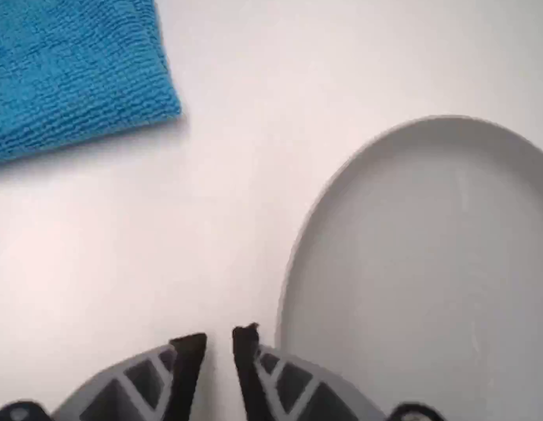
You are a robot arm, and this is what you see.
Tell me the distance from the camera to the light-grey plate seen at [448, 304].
16.3 cm
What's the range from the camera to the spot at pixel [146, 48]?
13.0 cm
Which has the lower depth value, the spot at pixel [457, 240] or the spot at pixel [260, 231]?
The spot at pixel [260, 231]
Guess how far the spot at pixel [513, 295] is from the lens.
17.5 cm
